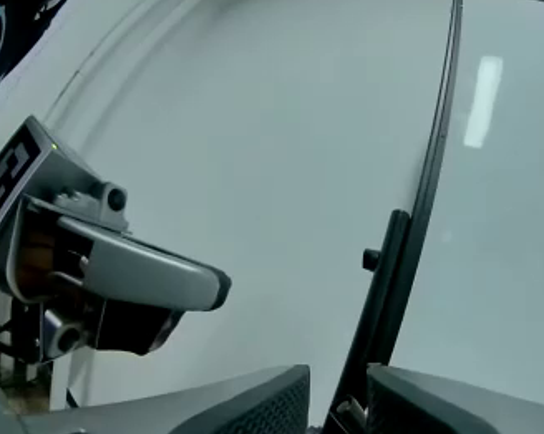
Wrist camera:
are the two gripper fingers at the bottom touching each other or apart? they're apart, with a gap between them.
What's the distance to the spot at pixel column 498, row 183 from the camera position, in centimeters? Estimated at 19.4 cm.
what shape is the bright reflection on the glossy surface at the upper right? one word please rectangular
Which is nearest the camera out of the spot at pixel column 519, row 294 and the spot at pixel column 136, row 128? That would be the spot at pixel column 519, row 294.
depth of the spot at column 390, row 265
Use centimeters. 21.9 cm, roughly.
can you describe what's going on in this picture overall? a gripper's two grey fingers with dark textured pads poke in from the bottom edge, near a long black strip that runs up the right side. another grey and black device with a patterned black and white marker sits on the left. behind it all is a mostly plain, pale surface.
